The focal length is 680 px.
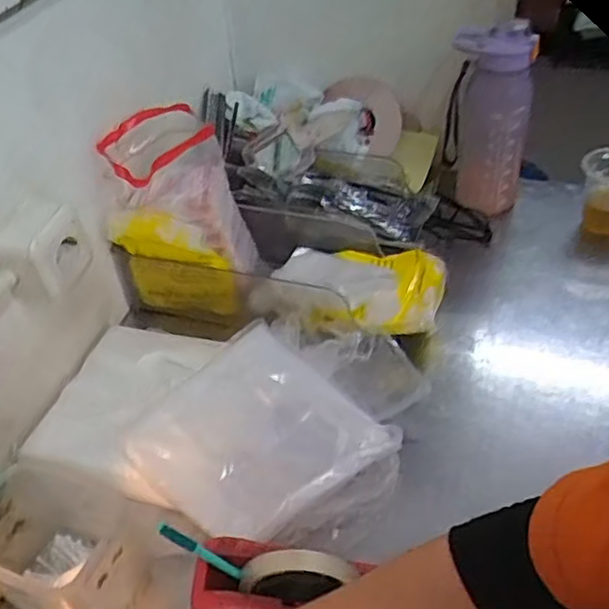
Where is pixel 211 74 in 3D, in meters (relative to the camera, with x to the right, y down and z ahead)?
(-0.137, -0.339, 1.008)

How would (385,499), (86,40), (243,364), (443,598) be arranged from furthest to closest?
(86,40) → (243,364) → (385,499) → (443,598)

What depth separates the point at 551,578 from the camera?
1.276 feet

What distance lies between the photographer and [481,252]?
940mm

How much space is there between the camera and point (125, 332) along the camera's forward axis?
2.655 feet

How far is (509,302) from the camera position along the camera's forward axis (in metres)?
0.849

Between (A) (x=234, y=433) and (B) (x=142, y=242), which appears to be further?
(B) (x=142, y=242)

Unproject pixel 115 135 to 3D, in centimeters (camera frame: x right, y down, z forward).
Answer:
(-22.1, -19.8, 79.8)

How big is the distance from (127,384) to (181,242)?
17.1 cm

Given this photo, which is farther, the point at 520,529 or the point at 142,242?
the point at 142,242

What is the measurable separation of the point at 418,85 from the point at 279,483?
66.1 centimetres

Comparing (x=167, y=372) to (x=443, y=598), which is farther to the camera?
(x=167, y=372)

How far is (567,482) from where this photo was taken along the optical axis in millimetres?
415

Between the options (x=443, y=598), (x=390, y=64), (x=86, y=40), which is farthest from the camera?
(x=390, y=64)

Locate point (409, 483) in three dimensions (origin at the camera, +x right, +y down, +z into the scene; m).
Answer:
(0.110, 0.187, 0.712)

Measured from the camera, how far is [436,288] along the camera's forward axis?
79.3cm

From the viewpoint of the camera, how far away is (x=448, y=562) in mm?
442

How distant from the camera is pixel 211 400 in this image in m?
0.715

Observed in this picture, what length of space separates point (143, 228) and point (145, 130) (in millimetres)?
120

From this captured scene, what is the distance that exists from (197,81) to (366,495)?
0.669 metres

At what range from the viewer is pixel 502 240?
3.067ft

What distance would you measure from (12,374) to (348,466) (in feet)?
1.182

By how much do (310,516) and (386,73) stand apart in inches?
25.25
